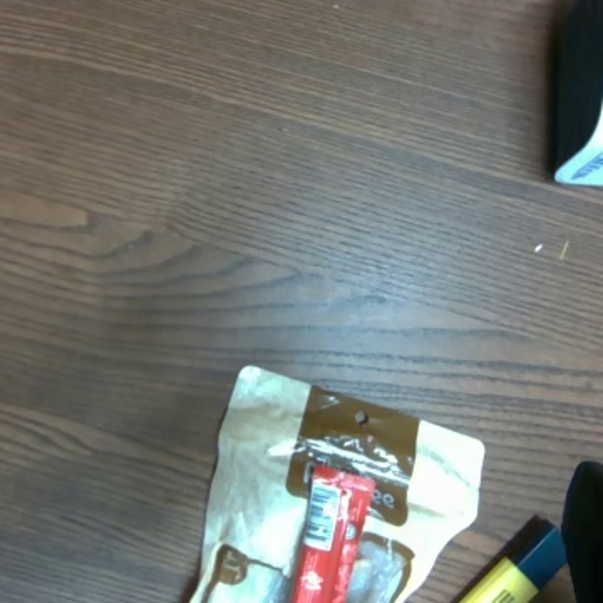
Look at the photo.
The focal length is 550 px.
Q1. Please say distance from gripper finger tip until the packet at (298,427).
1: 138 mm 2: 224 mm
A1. 2

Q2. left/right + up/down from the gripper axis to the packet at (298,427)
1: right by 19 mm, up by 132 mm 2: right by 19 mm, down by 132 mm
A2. 2

